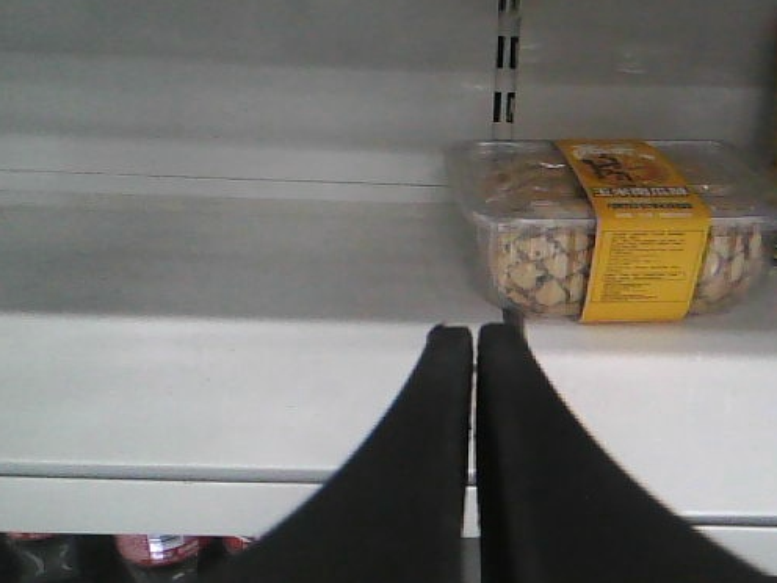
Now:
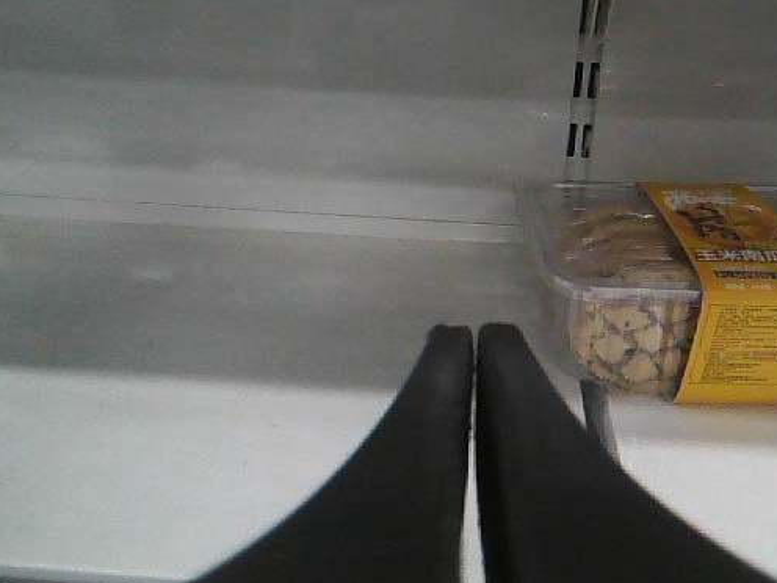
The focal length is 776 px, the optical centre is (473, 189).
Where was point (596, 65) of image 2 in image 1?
[515, 38]
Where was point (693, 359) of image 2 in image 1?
[592, 281]
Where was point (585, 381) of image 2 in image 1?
[506, 308]
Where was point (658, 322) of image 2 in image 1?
[564, 250]
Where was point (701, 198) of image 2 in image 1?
[604, 150]
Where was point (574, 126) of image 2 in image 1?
[498, 94]
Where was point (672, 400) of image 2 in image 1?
[579, 320]
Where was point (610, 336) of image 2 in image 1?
[523, 264]
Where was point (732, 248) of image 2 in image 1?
[624, 186]
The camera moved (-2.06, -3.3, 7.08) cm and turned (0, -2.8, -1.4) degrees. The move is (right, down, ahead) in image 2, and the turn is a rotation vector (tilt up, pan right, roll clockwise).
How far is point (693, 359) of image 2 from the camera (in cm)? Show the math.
Match in image 1: (592, 281)
Lens distortion: small
With the camera's turn undone = (592, 281) rotated by (0, 2.8, 1.4) degrees = (629, 285)
Disparity in y = 285 - 359 = -74 px
Pixels from centre = 285 - 189 = 96 px
Depth = (focal length * move down - pixels from centre * move ahead) / disparity = (776 * (-3.3) - 96 * 7.08) / (-74) = (-2560.8 - 679.68) / (-74) = -3240.48 / (-74) = 43.8 cm
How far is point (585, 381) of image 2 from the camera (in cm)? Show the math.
Match in image 1: (506, 308)
Lens distortion: small
With the camera's turn undone = (506, 308) rotated by (0, 2.8, 1.4) degrees = (541, 310)
Disparity in y = 310 - 381 = -71 px
Pixels from centre = 310 - 189 = 121 px
Depth = (focal length * move down - pixels from centre * move ahead) / disparity = (776 * (-3.3) - 121 * 7.08) / (-71) = (-2560.8 - 856.68) / (-71) = -3417.48 / (-71) = 48.1 cm
